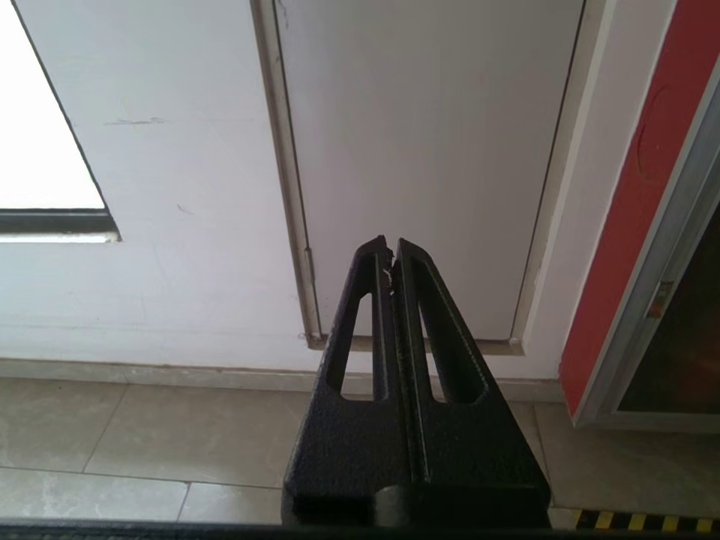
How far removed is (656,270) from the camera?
33.41 inches

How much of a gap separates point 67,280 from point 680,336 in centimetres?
142.5

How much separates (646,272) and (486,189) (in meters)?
0.33

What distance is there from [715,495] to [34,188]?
179.5 centimetres

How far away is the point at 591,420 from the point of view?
113.0cm

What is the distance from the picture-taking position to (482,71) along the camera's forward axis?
877 mm

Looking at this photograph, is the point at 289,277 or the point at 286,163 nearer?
the point at 286,163

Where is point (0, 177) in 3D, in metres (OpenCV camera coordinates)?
(-0.874, -0.225, 1.164)

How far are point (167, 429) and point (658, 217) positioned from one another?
130.7cm

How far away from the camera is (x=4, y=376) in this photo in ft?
5.12

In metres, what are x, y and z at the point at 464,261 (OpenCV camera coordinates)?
(0.241, -0.021, 1.152)

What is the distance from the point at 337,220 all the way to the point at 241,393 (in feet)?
2.21

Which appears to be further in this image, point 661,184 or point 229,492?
point 229,492

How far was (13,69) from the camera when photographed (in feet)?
3.23

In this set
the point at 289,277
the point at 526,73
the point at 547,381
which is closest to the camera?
the point at 526,73

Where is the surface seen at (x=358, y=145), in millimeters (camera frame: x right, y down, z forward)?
(-6, -250, 984)

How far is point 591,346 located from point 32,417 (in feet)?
5.13

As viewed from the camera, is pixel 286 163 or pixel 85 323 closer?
pixel 286 163

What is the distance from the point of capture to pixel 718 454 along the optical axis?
1.25 m

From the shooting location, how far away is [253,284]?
1.21 meters

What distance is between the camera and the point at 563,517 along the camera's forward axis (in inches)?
45.66

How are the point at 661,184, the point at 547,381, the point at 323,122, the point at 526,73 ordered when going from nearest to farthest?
the point at 661,184 → the point at 526,73 → the point at 323,122 → the point at 547,381

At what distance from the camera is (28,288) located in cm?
130.4
